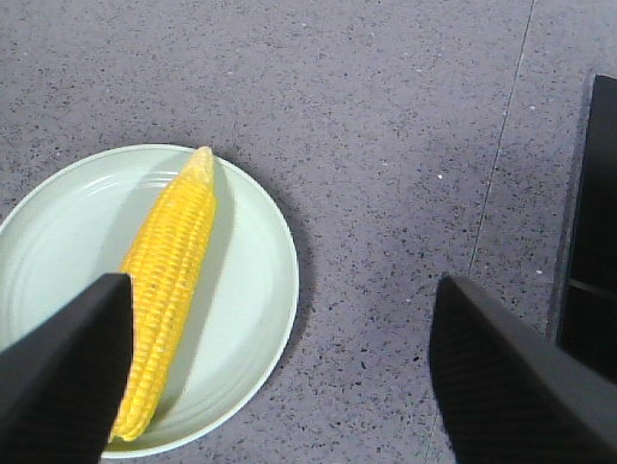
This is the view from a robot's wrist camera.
To reach the white plate at 69,233, the hand has to go left.
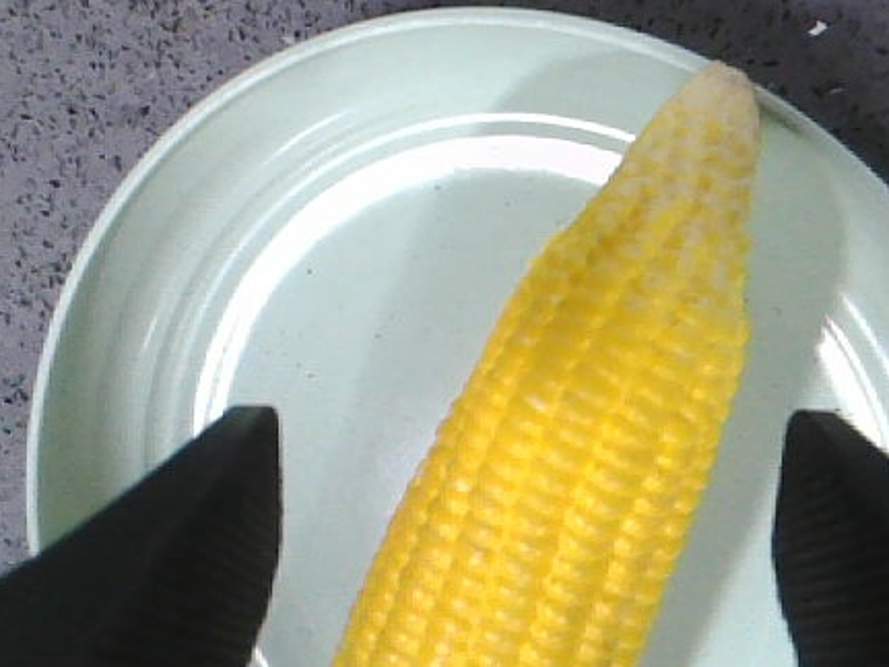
To reach the white plate, the hand has to go left.
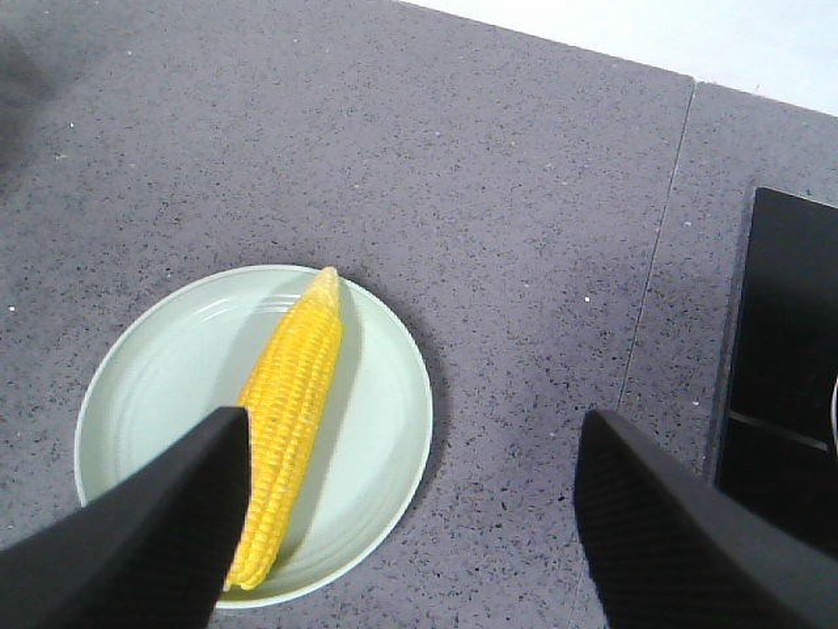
To reach the bright yellow husked corn cob, the hand has to go left.
